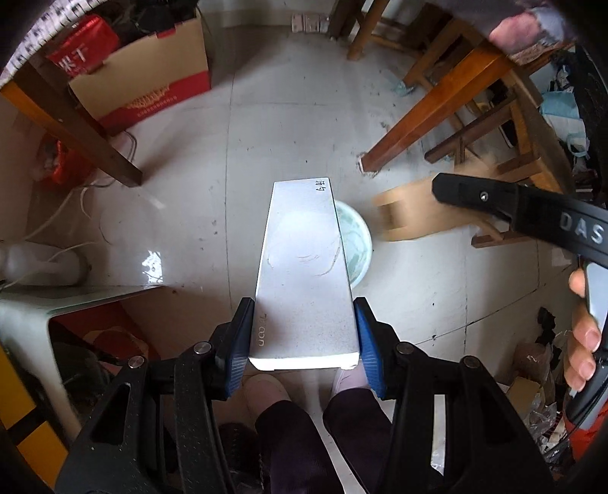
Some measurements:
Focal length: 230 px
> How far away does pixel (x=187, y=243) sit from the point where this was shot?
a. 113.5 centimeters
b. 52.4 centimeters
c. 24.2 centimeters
b
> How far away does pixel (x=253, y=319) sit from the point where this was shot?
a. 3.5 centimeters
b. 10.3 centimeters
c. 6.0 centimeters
b
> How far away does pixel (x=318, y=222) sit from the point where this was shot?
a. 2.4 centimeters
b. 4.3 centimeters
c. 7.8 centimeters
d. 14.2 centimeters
d
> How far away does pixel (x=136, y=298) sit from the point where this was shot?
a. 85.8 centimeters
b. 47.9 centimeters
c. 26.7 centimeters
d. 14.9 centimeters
b
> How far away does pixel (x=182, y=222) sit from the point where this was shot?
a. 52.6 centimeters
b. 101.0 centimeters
a
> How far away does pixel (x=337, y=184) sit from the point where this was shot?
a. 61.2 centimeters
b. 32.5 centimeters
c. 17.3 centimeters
a
